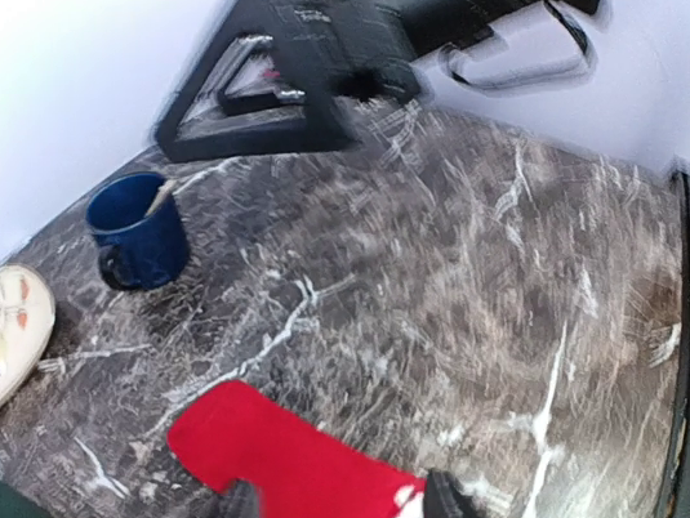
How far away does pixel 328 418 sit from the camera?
31.0 centimetres

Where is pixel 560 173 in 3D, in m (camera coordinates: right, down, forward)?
(0.272, -0.108, 0.509)

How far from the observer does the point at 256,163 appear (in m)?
0.549

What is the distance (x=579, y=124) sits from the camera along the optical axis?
599 millimetres

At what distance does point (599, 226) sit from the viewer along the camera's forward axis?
44.0 cm

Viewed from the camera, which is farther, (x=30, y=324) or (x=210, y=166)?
(x=210, y=166)

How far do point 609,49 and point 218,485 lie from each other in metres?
0.683

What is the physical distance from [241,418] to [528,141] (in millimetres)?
503

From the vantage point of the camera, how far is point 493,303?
0.375 m

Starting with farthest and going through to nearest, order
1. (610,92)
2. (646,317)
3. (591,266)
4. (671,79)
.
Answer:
(610,92) > (671,79) > (591,266) > (646,317)

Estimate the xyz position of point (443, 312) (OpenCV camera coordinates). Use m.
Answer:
(0.084, 0.046, 0.371)

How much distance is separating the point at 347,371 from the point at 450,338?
0.089 meters

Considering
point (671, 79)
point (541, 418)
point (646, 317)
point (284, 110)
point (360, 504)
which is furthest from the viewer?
point (671, 79)

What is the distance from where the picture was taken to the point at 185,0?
23.08 inches

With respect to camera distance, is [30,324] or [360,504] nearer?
[360,504]

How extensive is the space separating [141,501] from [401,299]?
0.269 m

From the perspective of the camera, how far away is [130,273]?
37.9 cm

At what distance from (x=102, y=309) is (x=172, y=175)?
0.221 m

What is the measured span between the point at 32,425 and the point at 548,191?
588 mm

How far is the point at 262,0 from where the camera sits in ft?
0.400

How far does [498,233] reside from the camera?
1.435 feet

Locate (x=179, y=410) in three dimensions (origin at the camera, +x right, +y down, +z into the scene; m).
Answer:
(-0.128, 0.118, 0.315)
